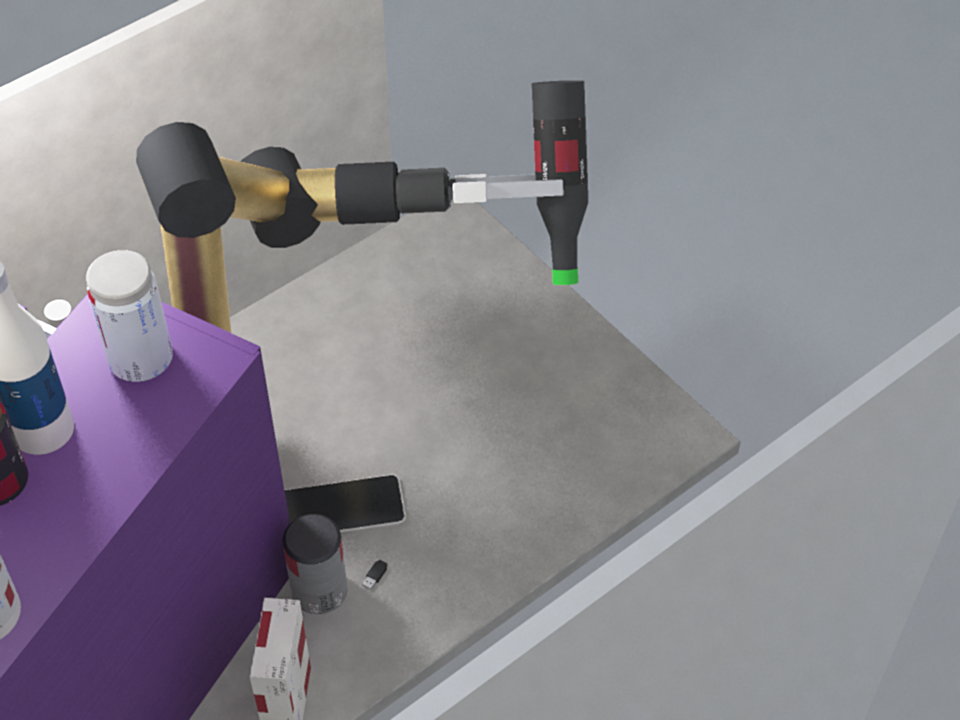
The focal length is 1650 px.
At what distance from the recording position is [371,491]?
2.03 meters

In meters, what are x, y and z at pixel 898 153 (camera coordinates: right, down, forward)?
(0.857, -0.423, 3.382)

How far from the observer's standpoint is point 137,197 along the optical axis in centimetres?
221.2

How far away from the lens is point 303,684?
1841 millimetres

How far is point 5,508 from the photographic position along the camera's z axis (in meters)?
1.53

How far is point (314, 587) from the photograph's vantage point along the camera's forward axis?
188.2cm

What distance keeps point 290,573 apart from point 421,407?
0.33 metres

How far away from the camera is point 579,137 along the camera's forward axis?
1.86 meters

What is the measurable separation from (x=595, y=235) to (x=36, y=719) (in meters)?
1.93

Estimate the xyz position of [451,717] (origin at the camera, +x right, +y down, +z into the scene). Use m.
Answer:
(-0.021, 0.266, 1.227)

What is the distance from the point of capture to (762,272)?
10.450ft

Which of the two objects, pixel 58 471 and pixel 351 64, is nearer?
pixel 58 471

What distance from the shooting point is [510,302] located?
222.6 cm

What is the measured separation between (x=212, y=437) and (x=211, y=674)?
371mm

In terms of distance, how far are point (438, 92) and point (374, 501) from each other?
1643 millimetres

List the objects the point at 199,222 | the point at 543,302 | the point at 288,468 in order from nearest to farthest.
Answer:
the point at 199,222, the point at 288,468, the point at 543,302

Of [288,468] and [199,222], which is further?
[288,468]
